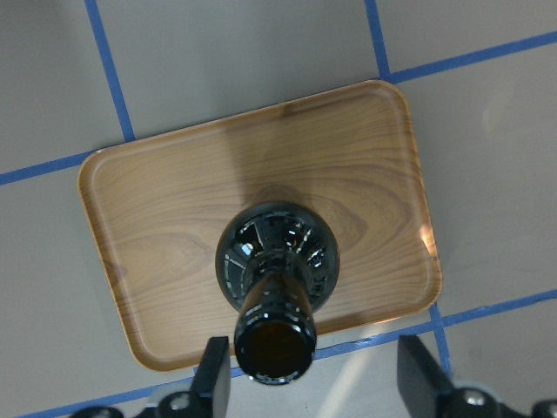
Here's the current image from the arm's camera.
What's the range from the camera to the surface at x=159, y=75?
36.8 centimetres.
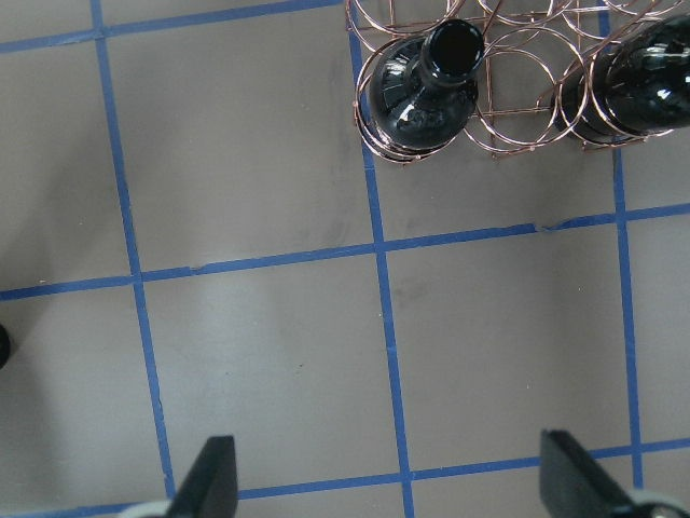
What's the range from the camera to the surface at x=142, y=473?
51.7 centimetres.
